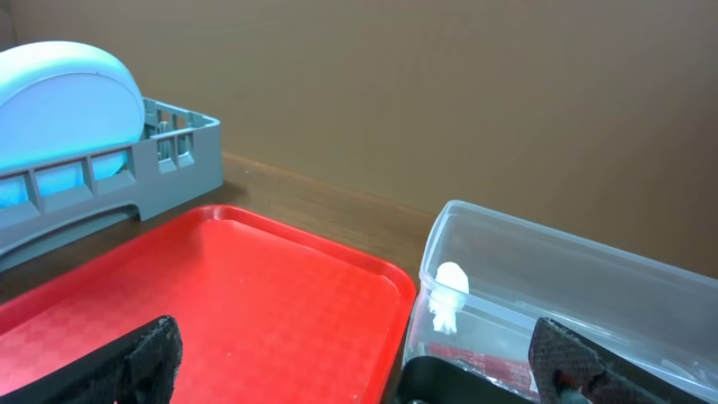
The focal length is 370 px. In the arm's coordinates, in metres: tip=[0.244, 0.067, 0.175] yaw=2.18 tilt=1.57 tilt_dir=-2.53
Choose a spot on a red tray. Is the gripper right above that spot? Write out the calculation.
Red tray: at (224, 293)
Spot straight below the gripper: below the picture
Offset right in the picture ≈ -0.099 m
Offset up in the picture ≈ 0.217 m
Picture right, in the arm's axes = (cos(yaw), sin(yaw)) = (cos(2.18), sin(2.18)) = (-0.572, 0.820)
Picture up, in the arm's axes = (-sin(yaw), cos(yaw)) = (-0.820, -0.572)
Move = offset right · picture right + offset up · picture up = -0.099 · (-0.572, 0.820) + 0.217 · (-0.820, -0.572) = (-0.121, -0.205) m
Target = tip + move = (0.244, 0.067) + (-0.121, -0.205) = (0.123, -0.138) m
Length of the move = √((-0.121)² + (-0.205)²) = 0.238 m
Lined up (within 0.02 m)? 0.238 ≥ 0.02, so no
